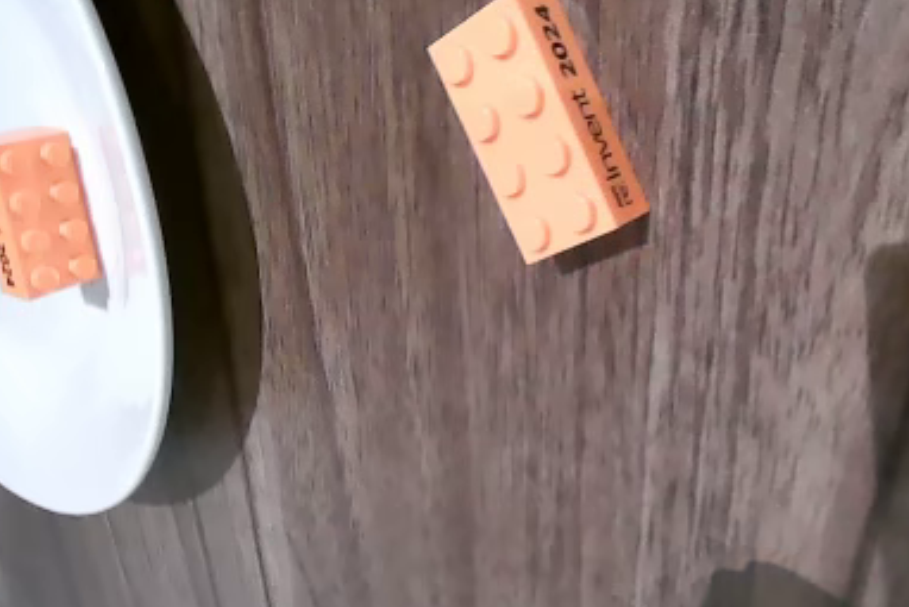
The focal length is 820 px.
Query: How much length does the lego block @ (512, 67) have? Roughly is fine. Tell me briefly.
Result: Around 0.03 m long.
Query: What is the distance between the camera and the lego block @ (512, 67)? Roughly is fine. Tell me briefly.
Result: I'd estimate 0.12 m.
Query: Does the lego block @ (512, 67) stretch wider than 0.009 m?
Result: yes
